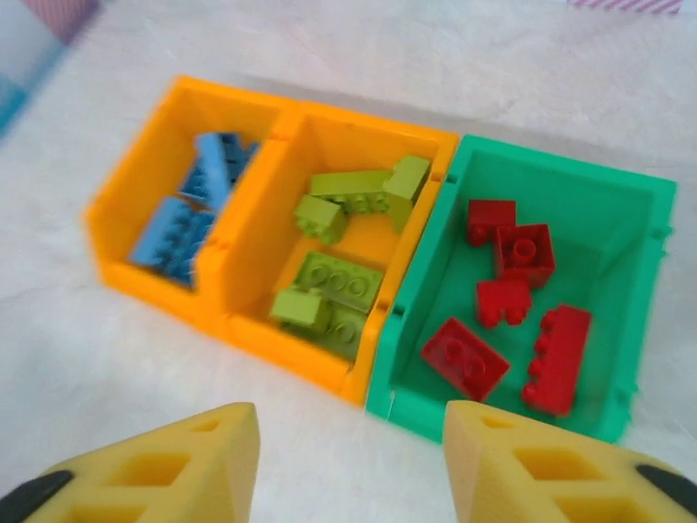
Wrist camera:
- How far are the orange bin at (328, 131) and the green bin at (621, 233) from each other? Give it in inches.
- ~8 inches
- The green bin at (621, 233) — depth? Give it in inches.
- ~10 inches
- Estimate how far from the lens point (441, 222) is. Give it in inches.
- ~10 inches
- Which is further off, point (107, 57) or the orange bin at (328, 131)?
- Point (107, 57)
